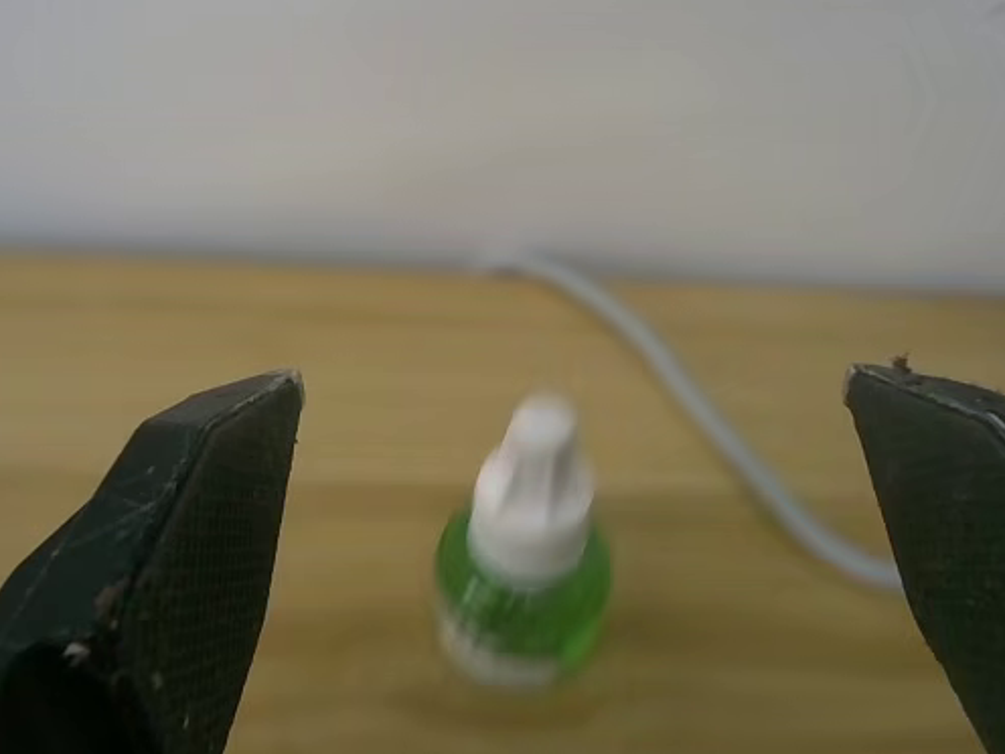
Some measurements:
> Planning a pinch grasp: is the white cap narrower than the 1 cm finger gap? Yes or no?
No
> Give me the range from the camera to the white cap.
16.6 cm
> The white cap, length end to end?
4.1 cm
